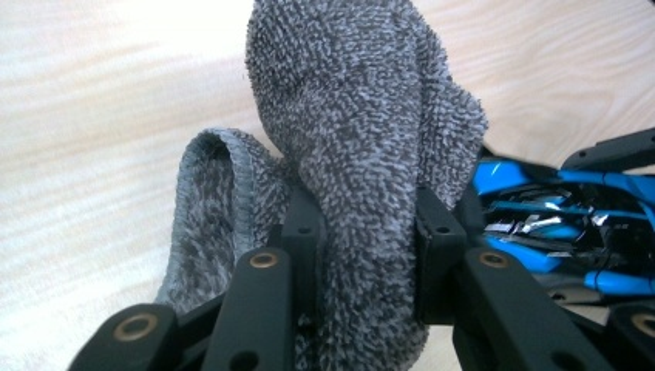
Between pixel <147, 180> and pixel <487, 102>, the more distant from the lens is pixel <487, 102>.
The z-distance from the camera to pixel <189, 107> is 6.2 inches.
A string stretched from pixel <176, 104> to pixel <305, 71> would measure 3.8 inches.
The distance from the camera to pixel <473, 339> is 2.6 inches.
